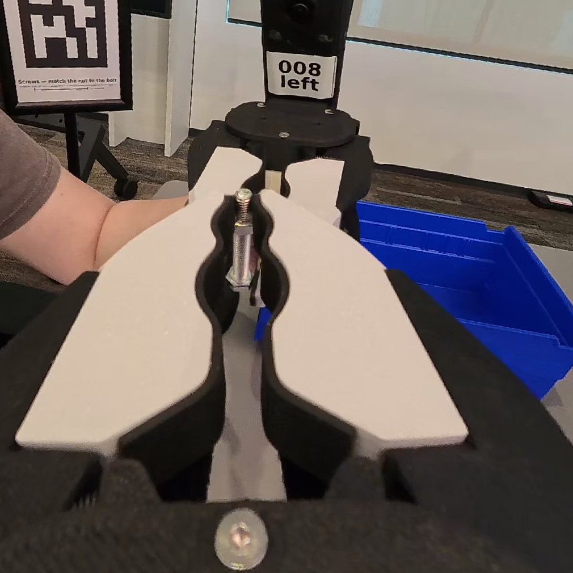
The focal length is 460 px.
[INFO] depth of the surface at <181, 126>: 274 centimetres.
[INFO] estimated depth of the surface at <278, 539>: 6 centimetres.
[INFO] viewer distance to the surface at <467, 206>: 272 centimetres.
